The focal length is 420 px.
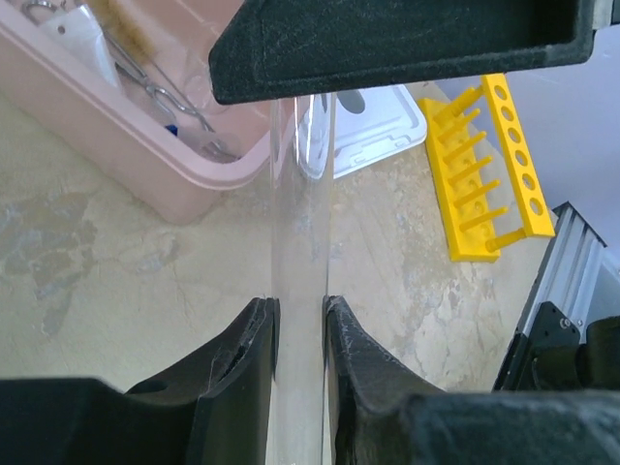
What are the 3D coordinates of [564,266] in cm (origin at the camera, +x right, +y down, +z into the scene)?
(37.2, 5.0, 59.2)

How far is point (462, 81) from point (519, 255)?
27.2 cm

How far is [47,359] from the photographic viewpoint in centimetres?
29.8

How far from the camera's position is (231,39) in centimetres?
9.6

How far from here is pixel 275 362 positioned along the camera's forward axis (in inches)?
5.13

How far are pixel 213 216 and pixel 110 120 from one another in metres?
0.156

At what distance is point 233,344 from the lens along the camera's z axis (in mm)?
98

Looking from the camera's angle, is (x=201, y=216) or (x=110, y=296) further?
(x=201, y=216)

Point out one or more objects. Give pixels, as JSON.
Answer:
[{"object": "clear tube", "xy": [301, 242]}]

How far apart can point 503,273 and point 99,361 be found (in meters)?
0.474

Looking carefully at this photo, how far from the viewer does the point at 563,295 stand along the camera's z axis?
0.568 meters

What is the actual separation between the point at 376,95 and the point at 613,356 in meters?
0.391

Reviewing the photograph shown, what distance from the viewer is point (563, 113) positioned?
0.561 meters

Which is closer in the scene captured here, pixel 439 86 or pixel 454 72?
pixel 454 72

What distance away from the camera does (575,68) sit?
0.515m

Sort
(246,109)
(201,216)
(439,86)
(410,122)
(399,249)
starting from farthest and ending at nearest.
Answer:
(439,86) → (410,122) → (399,249) → (246,109) → (201,216)

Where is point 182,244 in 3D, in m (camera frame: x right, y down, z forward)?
(-0.112, 0.011, 0.370)

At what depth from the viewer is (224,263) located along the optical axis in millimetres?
380
